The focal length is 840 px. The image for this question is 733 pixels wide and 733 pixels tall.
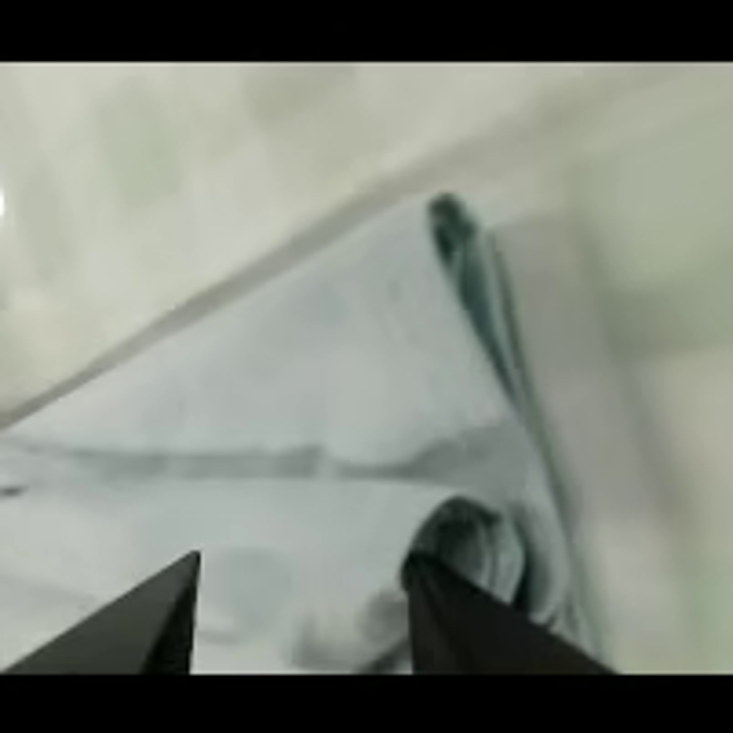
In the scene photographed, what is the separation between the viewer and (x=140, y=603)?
15.5cm

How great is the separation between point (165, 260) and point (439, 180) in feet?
0.373

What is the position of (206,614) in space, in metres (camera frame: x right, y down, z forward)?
(-0.057, 0.089, 0.291)

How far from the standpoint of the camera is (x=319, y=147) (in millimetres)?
209

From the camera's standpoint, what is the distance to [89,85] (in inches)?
10.87

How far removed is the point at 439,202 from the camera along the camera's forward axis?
0.616 ft

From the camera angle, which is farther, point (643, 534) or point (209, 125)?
point (209, 125)

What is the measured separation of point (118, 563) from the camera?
1.084 ft

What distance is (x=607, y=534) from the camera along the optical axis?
17.8 centimetres

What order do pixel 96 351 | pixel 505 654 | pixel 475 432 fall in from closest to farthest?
pixel 505 654 → pixel 475 432 → pixel 96 351

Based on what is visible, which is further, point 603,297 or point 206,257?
point 206,257

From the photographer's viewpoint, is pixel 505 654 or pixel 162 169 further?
pixel 162 169

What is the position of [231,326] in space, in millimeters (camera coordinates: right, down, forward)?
(-40, -12, 245)

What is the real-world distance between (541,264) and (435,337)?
1.23 inches

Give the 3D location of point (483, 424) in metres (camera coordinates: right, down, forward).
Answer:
(0.026, 0.013, 0.191)

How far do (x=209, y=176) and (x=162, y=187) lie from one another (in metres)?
0.026

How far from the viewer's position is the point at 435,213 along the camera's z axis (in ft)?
0.617

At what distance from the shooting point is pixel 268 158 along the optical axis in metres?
0.224

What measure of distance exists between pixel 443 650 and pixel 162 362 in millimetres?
151

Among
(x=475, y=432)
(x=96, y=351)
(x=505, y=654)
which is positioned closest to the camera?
(x=505, y=654)

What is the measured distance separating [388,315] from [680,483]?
75 millimetres

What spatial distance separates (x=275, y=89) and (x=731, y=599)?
0.156m

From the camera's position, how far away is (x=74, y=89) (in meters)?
0.283
